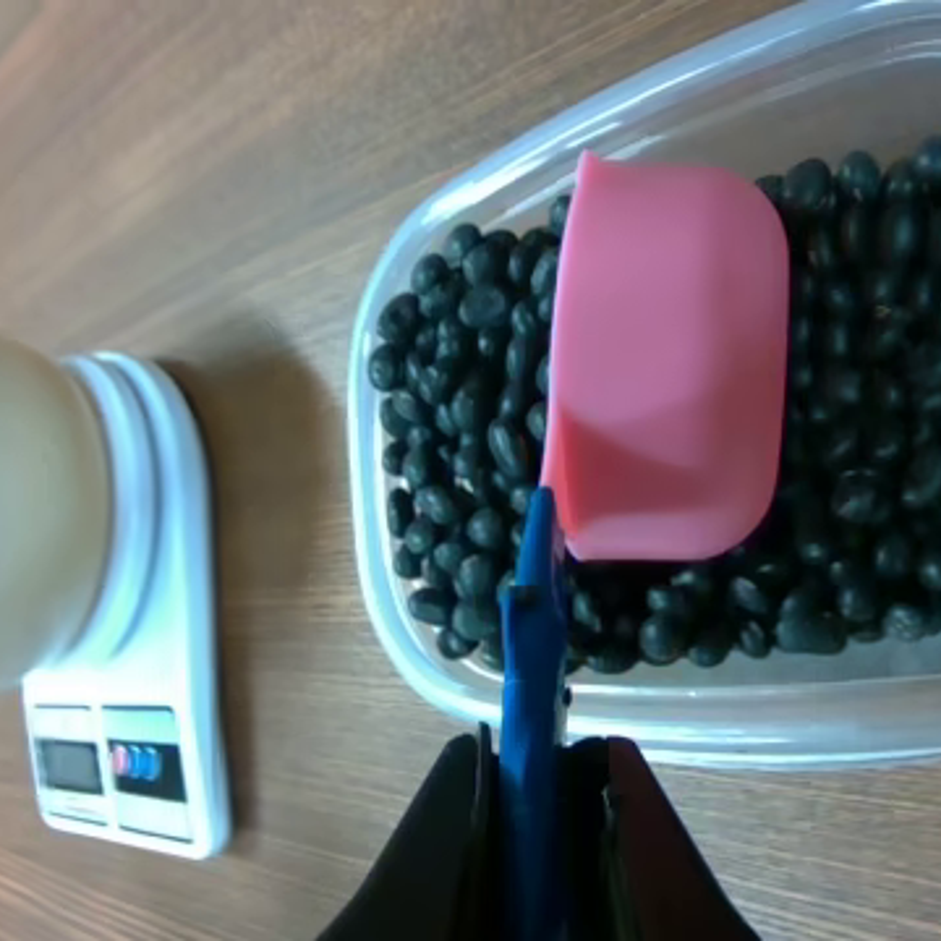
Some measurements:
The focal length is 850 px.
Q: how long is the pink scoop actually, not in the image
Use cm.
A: 6.7
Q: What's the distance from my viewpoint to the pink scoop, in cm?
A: 13.6
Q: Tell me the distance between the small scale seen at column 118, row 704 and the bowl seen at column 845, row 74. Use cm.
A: 36.6
